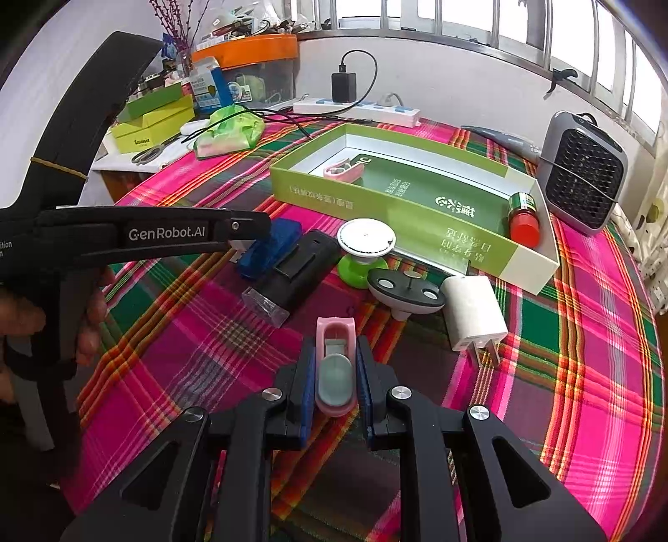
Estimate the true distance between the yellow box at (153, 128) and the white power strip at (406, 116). 53.8 centimeters
